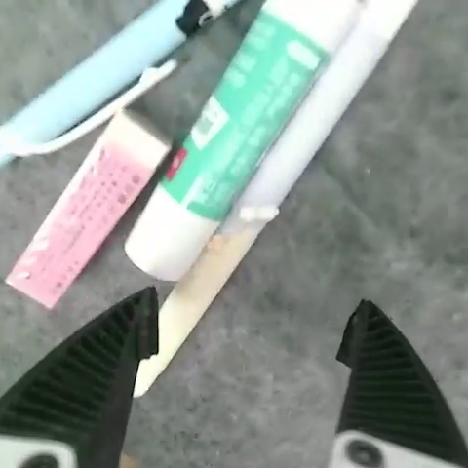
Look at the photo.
Give me the range from the camera to the green-and-white glue stick @ (231, 136). 11.0 centimetres
What's the grasp width for the pink eraser @ (85, 219)? 1.6 centimetres
What's the camera's distance to the pink eraser @ (85, 219)? 12.1 centimetres
What is the maximum extent of the pink eraser @ (85, 219)? 5.9 centimetres
Let me check the distance from the pink eraser @ (85, 219) to the long cream stick @ (333, 88). 7.4 centimetres
What is the direct line distance between the light blue pen @ (91, 93) and the green-and-white glue stick @ (231, 136)? 4.0 centimetres
